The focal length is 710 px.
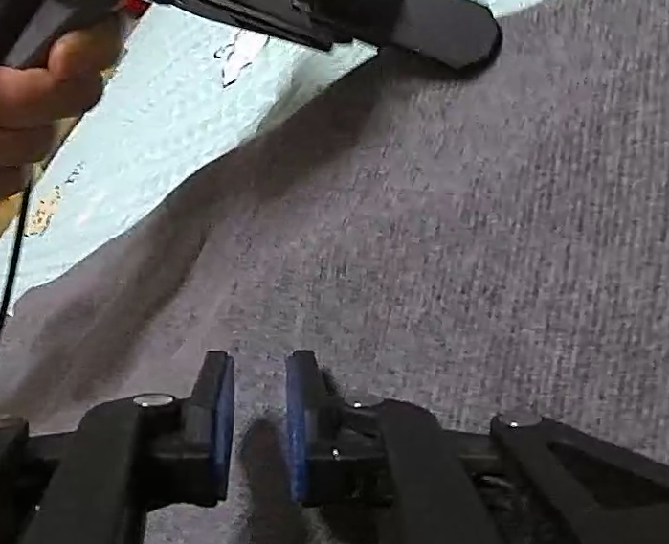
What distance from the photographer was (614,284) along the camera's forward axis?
4.07 inches

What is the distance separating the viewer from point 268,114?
316 millimetres

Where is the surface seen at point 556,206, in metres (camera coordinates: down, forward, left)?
(-0.011, 0.120, -0.039)

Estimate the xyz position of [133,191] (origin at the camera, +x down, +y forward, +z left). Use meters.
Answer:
(-0.053, 0.463, 0.135)

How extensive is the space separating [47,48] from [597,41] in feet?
0.486

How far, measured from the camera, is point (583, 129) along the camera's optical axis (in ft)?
0.398

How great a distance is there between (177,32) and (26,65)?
592 mm

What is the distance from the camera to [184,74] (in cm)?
55.2

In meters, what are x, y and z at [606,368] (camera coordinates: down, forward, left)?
(0.015, 0.099, -0.040)

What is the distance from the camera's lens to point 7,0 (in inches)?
7.13

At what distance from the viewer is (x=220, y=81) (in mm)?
438

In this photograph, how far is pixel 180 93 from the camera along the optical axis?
0.531 meters

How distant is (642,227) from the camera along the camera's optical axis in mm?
102

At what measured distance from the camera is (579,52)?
0.131 meters
